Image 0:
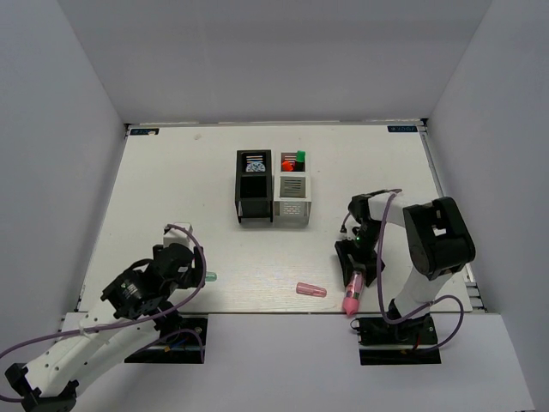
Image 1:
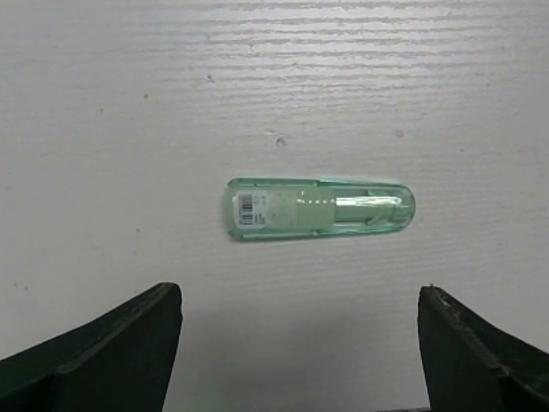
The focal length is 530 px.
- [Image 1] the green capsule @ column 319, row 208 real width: 2.6cm
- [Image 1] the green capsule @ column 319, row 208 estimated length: 8.5cm
